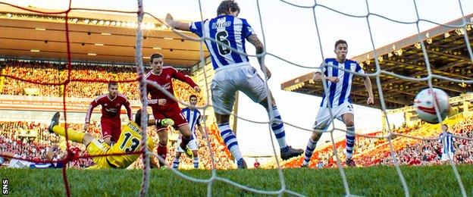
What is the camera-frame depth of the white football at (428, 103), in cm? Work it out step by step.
Edge pixels: (413, 105), (450, 105)
Physical span across the line of sight ~ 29.4 cm
Span in pixels = 450 - 413 = 37 px
Focal length ~ 500 px
Distance from the camera = focal length * physical span / span in pixels = 500 * 29.4 / 37 = 397.3 cm
